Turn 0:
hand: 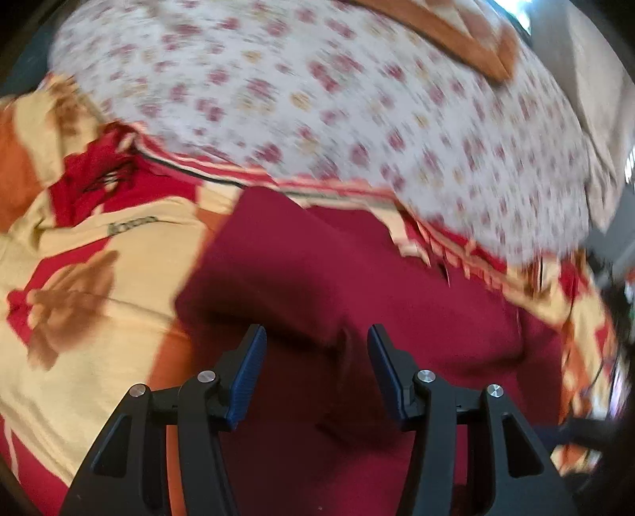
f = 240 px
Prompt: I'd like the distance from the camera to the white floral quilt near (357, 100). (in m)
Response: 0.264m

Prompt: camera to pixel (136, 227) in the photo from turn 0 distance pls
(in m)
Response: 0.177m

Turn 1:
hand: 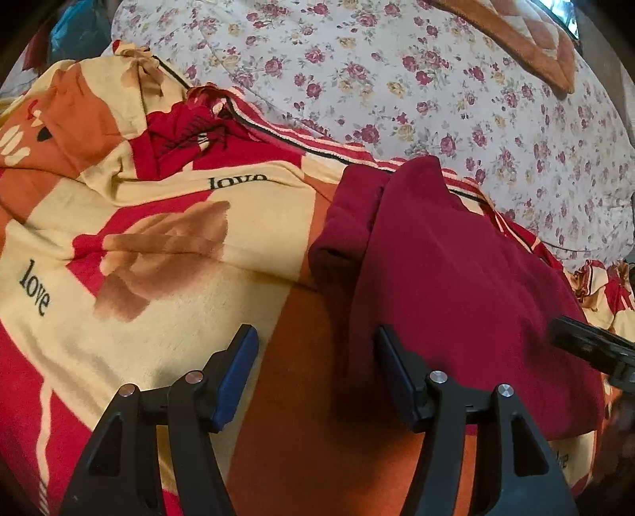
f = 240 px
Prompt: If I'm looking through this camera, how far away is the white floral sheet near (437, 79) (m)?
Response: 0.235m

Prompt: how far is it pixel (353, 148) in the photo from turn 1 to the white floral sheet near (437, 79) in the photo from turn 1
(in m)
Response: 0.170m

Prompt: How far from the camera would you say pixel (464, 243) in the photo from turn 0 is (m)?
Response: 0.346m

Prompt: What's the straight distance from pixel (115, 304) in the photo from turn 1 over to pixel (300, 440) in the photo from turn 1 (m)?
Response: 0.131m

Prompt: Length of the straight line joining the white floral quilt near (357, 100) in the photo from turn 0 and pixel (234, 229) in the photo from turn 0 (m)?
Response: 0.238m

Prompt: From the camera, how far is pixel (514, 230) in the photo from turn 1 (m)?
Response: 0.294m

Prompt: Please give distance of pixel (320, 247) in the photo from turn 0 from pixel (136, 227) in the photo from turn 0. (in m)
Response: 0.169m

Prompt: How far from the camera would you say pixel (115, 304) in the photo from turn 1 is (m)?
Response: 0.111m

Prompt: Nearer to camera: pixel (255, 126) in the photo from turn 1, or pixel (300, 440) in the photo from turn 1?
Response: Pixel (300, 440) in the photo from turn 1

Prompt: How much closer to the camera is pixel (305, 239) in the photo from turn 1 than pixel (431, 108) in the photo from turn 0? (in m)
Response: 0.097m

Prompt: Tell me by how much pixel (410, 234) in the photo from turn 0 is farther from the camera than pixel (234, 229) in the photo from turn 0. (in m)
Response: 0.142m

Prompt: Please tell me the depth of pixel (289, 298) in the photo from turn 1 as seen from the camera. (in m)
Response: 0.143m

